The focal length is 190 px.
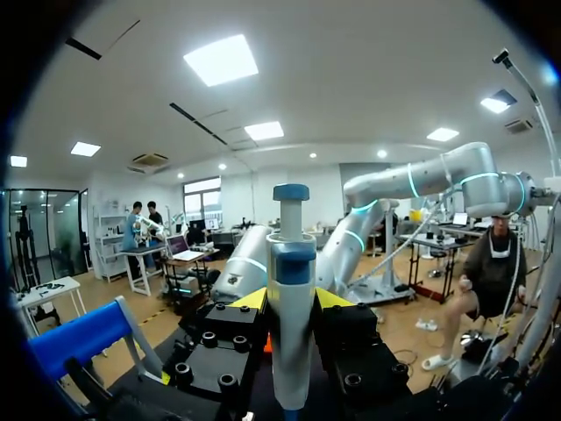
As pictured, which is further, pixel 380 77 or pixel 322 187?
pixel 322 187

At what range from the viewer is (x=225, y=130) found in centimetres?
274.9

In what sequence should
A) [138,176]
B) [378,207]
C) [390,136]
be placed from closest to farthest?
1. [378,207]
2. [390,136]
3. [138,176]

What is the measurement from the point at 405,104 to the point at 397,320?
2.864m

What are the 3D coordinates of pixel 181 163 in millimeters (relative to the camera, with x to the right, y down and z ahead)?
(-2632, -1349, 3813)

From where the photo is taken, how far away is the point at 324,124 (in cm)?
294.5

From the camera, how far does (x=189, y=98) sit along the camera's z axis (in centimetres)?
164.7

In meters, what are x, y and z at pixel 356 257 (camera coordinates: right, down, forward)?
(0.169, 0.097, 0.446)

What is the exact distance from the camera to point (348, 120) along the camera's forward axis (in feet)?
9.060

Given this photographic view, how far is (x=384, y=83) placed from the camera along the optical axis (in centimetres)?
160.8

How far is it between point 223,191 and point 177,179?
1572 mm

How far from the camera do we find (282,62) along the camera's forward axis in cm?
136.0

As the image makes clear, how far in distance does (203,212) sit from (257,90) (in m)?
4.673

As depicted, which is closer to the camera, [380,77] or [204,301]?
[380,77]

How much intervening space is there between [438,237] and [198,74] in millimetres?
3206

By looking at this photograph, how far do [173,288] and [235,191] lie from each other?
3.842 metres

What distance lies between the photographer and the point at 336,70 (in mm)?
1490

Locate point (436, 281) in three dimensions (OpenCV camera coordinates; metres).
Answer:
(2.271, 0.968, 2.088)

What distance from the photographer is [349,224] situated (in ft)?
1.675

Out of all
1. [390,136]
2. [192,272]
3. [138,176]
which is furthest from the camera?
[138,176]

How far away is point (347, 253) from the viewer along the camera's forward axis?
438 mm

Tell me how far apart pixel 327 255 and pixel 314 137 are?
3.545 meters

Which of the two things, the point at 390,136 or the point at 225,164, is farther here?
the point at 225,164
